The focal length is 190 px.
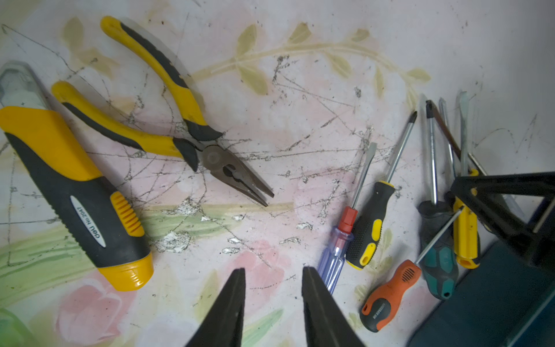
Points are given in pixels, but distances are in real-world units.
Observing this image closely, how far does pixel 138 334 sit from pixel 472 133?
393 mm

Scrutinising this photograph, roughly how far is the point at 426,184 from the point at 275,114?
0.621 feet

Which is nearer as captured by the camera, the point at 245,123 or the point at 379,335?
the point at 245,123

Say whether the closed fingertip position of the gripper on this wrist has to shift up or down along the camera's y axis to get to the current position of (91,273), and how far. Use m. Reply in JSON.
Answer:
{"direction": "down", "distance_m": 0.027}

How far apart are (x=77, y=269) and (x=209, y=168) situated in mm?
128

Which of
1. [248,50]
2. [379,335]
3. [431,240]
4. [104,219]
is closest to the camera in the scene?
[104,219]

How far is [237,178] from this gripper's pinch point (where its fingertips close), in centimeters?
9.0

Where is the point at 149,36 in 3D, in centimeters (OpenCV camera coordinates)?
(-9.0, -9.0, 14.0)

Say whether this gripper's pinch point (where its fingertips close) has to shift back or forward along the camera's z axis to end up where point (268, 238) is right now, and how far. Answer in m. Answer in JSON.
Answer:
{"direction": "forward", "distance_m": 0.091}

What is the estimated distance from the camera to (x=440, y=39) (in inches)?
7.65

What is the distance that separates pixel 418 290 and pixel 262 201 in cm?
23.7

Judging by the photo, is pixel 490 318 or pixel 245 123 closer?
pixel 245 123

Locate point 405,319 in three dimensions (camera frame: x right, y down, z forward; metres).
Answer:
(0.168, 0.179, 0.249)

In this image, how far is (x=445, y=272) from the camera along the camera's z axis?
8.24 inches

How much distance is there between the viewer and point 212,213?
170 millimetres

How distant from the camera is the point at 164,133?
5.97 inches

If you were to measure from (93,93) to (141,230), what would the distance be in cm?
9.8

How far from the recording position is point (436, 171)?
0.726ft

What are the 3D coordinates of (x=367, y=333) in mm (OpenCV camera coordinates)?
(113, 188, 238)

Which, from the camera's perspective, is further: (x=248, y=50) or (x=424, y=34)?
(x=424, y=34)

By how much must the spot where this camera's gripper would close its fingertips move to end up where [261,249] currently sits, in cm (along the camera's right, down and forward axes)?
(-1.3, 2.1, 9.1)

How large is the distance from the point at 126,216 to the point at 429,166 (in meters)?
0.29

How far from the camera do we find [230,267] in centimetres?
18.2

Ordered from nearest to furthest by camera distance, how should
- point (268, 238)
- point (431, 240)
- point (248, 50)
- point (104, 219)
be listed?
point (104, 219) → point (248, 50) → point (268, 238) → point (431, 240)

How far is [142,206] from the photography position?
0.16 metres

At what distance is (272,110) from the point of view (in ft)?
0.55

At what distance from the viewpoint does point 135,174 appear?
0.498 ft
